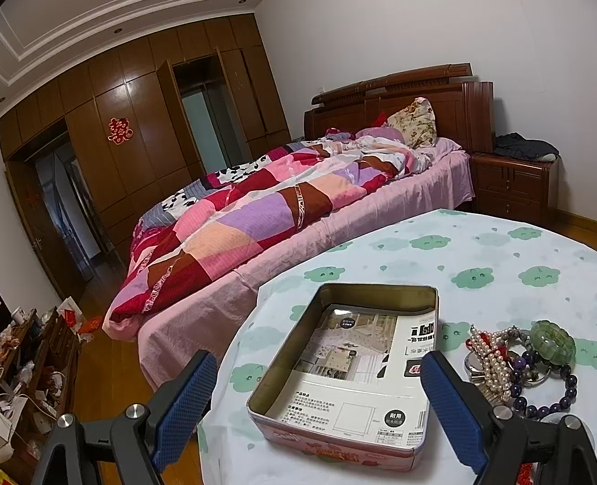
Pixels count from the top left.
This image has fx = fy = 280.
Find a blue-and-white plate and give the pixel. I don't see any blue-and-white plate in this image.
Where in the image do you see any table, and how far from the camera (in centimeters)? (518, 254), 34 centimeters
